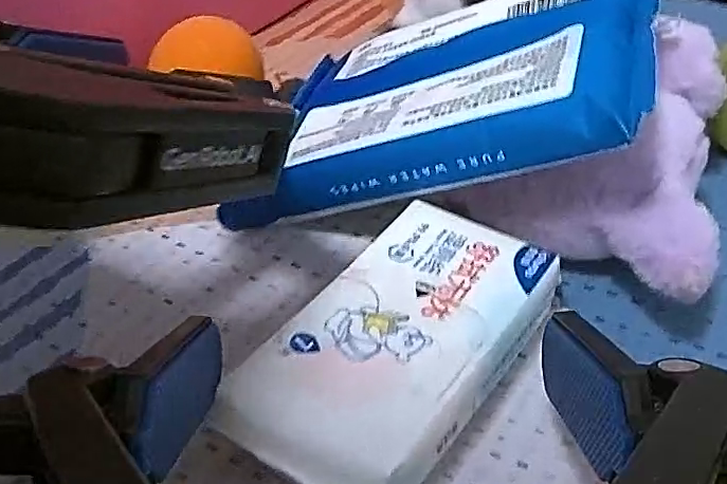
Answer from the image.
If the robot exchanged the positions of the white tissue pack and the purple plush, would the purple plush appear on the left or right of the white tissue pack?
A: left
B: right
A: left
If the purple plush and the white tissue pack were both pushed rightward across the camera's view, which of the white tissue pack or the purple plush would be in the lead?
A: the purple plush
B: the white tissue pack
A: the purple plush
